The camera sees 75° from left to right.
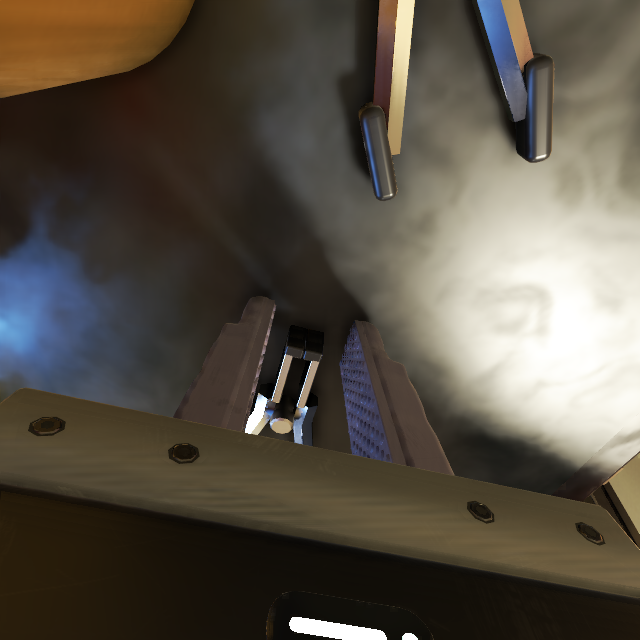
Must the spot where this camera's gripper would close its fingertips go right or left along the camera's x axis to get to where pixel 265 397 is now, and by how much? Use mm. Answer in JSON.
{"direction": "left", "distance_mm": 21}

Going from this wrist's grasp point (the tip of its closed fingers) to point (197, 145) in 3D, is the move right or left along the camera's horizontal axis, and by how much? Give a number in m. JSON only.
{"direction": "left", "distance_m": 0.038}

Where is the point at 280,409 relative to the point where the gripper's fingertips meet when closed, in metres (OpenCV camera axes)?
(-0.015, 0.039, 0.023)

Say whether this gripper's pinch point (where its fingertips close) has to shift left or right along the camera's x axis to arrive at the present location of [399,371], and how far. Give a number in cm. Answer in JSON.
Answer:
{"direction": "right", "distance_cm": 3.2}

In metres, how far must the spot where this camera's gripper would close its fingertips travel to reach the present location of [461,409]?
0.094

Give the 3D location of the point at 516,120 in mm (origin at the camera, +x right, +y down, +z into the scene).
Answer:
(61, -62, 128)

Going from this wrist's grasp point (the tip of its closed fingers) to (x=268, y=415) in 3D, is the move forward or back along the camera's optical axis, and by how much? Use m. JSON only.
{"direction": "forward", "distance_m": 0.024}

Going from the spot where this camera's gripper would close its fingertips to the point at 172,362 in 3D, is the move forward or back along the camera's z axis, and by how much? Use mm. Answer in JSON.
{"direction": "forward", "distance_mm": 21}

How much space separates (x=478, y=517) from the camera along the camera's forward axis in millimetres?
69

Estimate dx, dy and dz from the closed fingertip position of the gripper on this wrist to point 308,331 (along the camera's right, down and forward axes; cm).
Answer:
(0.0, -0.1, 0.3)

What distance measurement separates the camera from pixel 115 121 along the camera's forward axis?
0.143 metres

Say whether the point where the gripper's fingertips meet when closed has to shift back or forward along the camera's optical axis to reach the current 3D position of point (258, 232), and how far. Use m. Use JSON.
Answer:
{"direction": "back", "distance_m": 0.022}

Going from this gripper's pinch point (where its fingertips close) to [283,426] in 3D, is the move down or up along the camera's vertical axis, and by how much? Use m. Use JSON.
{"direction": "down", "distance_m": 0.047}

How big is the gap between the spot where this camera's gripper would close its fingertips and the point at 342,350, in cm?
2.1

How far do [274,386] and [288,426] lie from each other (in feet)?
0.080

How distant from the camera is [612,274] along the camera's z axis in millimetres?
167

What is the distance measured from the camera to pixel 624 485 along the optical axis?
0.940 meters

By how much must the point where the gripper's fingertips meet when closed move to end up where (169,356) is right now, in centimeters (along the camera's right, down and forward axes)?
(-6.9, 1.2, 1.9)

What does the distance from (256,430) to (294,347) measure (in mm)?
64
